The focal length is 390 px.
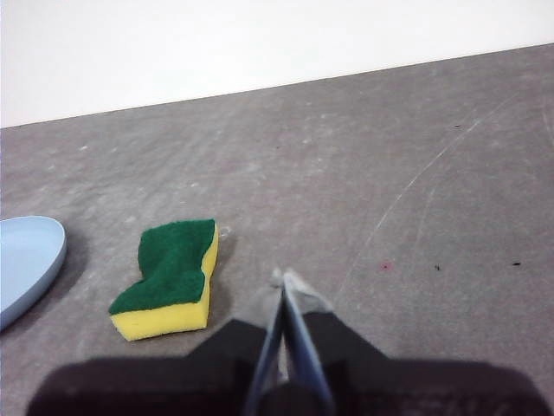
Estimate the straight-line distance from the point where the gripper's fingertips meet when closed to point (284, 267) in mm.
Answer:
190

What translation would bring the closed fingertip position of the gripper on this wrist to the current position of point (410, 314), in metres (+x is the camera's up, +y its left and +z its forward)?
(-0.045, -0.084, 0.125)

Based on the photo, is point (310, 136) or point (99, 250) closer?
point (99, 250)

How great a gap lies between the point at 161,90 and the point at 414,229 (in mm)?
666

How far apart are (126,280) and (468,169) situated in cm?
34.0

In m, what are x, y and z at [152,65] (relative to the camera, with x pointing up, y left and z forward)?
(0.285, 0.264, 0.791)

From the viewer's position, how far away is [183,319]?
0.280 m

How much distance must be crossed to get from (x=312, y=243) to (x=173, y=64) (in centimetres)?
59.7

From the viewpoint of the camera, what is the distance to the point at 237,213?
0.407m

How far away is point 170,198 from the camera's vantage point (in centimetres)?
46.2

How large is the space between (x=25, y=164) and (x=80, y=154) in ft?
0.333

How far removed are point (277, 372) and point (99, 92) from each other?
88.1 cm

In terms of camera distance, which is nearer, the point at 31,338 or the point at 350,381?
the point at 350,381

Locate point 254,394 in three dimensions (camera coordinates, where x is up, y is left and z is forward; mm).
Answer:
(-38, 6, 79)

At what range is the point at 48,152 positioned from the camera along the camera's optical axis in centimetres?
70.2

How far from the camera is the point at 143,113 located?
31.15 inches

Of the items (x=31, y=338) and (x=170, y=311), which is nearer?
(x=170, y=311)

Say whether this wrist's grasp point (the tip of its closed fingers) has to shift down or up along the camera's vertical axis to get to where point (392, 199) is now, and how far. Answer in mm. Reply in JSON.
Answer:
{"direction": "up", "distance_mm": 33}

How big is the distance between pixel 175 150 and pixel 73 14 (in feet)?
1.351

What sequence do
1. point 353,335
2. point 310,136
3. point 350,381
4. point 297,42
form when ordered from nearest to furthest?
point 350,381 → point 353,335 → point 310,136 → point 297,42

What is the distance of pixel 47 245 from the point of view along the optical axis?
408 millimetres

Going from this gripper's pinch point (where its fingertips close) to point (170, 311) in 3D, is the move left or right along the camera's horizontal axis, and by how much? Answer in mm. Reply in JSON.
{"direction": "left", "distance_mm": 81}

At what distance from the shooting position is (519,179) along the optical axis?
0.355 metres

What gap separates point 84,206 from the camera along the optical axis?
0.492 meters

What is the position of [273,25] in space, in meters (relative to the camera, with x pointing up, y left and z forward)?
(0.330, 0.020, 0.713)

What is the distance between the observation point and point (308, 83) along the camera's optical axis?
0.739 meters

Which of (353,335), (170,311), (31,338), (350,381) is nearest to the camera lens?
(350,381)
